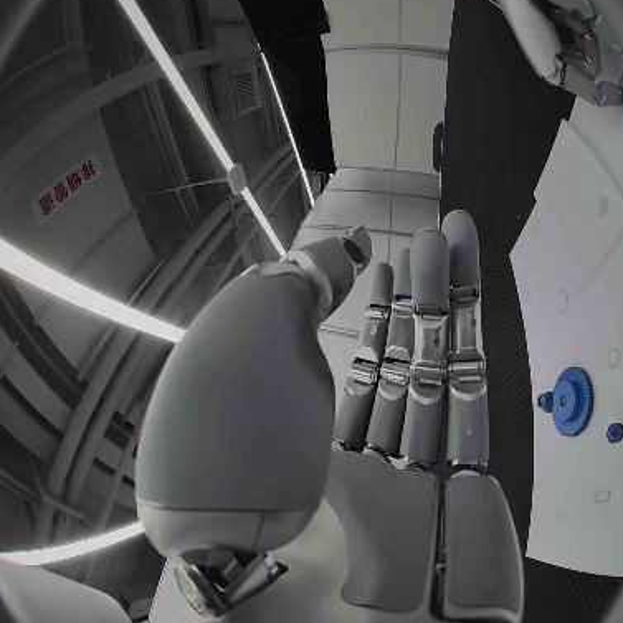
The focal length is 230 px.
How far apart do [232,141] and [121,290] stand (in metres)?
2.662

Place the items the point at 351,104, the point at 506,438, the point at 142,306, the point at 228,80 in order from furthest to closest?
1. the point at 228,80
2. the point at 142,306
3. the point at 351,104
4. the point at 506,438

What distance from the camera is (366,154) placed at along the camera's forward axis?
1538mm

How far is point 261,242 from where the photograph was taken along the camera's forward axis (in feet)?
12.990

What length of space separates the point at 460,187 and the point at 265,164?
370.6cm

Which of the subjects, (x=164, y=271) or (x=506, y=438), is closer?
(x=506, y=438)

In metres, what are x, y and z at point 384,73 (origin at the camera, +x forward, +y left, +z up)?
(1.048, -0.432, 1.178)

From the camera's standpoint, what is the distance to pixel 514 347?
0.818 feet

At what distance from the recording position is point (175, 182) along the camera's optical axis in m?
2.261

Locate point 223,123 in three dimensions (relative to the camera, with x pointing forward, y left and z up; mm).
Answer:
(3117, 1478, 2519)

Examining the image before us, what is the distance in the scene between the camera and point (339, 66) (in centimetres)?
111.3

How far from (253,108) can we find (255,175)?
1014 millimetres

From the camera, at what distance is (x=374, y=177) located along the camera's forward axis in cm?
212.5

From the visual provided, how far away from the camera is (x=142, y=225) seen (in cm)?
203.1

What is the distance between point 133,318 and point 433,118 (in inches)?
87.03

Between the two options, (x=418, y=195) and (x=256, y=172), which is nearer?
(x=418, y=195)

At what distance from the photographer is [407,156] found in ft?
4.597
